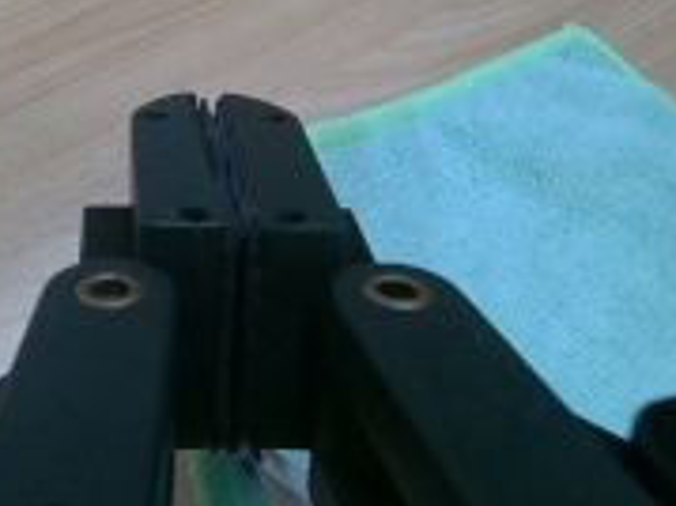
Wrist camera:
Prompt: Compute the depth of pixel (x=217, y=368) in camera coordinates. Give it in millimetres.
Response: 90 mm

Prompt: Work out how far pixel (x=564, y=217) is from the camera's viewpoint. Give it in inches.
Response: 9.9 in

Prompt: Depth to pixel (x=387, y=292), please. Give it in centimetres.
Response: 8.3 cm

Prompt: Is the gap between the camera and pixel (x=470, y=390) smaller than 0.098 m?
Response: Yes

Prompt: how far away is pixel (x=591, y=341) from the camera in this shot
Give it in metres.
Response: 0.235 m

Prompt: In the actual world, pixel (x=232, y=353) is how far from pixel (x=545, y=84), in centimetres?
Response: 20.6 cm

